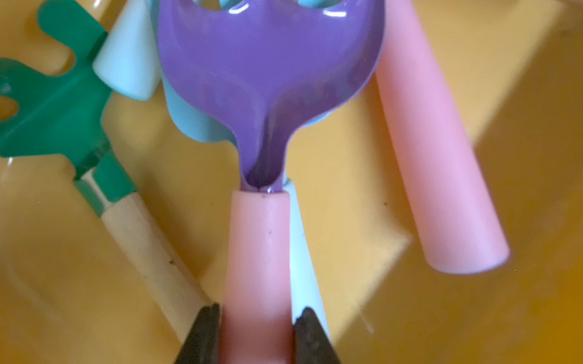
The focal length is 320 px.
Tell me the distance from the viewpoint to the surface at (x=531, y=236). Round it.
15 centimeters
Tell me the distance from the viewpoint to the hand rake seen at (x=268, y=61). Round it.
10 centimeters
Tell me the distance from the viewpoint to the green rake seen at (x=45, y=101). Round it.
11 centimeters
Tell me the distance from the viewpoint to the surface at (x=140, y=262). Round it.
13 centimeters
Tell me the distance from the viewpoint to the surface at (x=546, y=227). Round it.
15 centimeters
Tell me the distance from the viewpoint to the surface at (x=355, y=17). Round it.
10 centimeters
